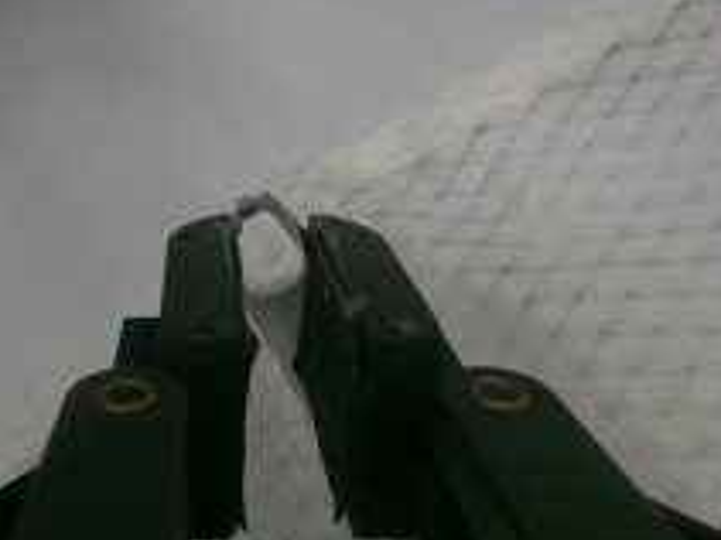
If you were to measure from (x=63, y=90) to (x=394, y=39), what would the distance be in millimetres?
79

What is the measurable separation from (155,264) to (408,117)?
60mm

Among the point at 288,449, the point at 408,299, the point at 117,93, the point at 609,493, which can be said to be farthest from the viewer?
the point at 117,93

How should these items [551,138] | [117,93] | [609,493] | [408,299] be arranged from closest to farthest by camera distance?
[609,493]
[408,299]
[551,138]
[117,93]

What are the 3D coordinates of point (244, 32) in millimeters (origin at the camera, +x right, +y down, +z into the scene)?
(-27, -54, 167)

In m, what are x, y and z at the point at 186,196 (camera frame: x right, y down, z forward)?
(-0.037, -0.016, 0.155)

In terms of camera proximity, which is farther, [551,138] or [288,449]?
[551,138]

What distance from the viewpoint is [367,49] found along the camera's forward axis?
16.0 cm

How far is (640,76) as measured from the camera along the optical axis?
14.6 cm

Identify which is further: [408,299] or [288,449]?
[288,449]

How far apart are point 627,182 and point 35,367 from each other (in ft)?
0.393

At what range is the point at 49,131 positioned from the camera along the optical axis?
6.57 inches

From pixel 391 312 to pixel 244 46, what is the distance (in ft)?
0.348

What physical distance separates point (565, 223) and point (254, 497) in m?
0.072

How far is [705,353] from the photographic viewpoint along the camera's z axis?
128mm

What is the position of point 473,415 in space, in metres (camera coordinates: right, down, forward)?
(0.010, 0.013, 0.071)

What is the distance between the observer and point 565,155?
0.144 meters

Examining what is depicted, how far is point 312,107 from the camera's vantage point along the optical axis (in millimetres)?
157

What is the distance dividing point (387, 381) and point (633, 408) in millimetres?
64

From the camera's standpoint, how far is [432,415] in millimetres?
75

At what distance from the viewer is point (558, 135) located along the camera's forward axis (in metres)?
0.146

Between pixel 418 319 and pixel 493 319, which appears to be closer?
pixel 418 319

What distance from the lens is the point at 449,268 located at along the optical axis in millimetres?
141
